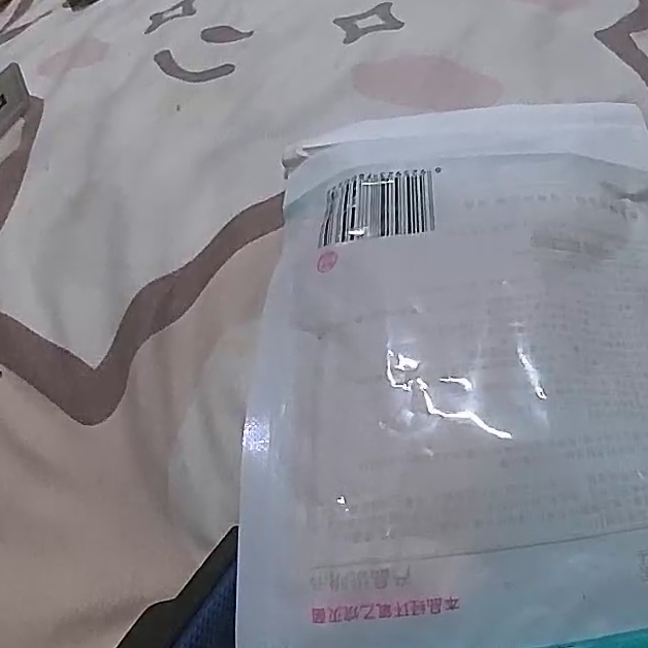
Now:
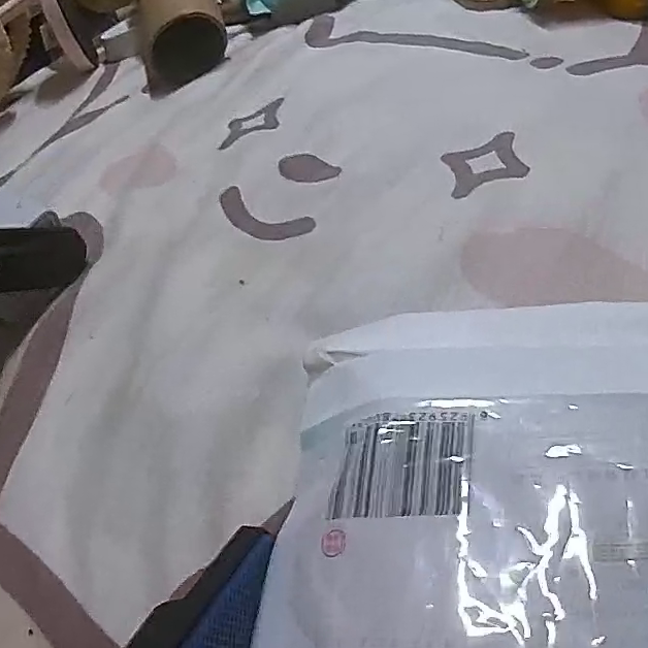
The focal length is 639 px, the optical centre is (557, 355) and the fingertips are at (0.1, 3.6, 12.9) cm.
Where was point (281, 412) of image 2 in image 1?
[216, 180]
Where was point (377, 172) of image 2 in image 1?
[281, 33]
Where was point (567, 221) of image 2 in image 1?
[434, 51]
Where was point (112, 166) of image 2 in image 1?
[47, 58]
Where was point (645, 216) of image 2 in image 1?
[497, 48]
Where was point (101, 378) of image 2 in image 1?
[58, 191]
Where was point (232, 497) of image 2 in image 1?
[179, 237]
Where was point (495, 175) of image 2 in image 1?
[376, 28]
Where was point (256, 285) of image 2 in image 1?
[189, 108]
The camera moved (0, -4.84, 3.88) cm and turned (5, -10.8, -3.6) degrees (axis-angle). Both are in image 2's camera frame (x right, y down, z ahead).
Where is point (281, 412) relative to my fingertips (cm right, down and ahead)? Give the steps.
Match in image 1: (216, 180)
Lens distortion: too large to triangulate
Estimated depth: about 12.4 cm
Right of the camera: about -5.8 cm
Down from the camera: about 1.2 cm
From the fingertips = (right, down, depth) - fingertips = (-5.8, 1.2, 12.4) - (0.1, 3.6, 12.9) = (-5.9, -2.4, -0.5) cm
Between the fingers? no
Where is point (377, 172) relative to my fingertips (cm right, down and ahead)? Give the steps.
Match in image 1: (281, 33)
Lens distortion: too large to triangulate
Estimated depth: about 17.9 cm
Right of the camera: about -5.4 cm
Down from the camera: about -5.4 cm
From the fingertips = (right, down, depth) - fingertips = (-5.4, -5.4, 17.9) - (0.1, 3.6, 12.9) = (-5.5, -9.0, 5.0) cm
Between the fingers? no
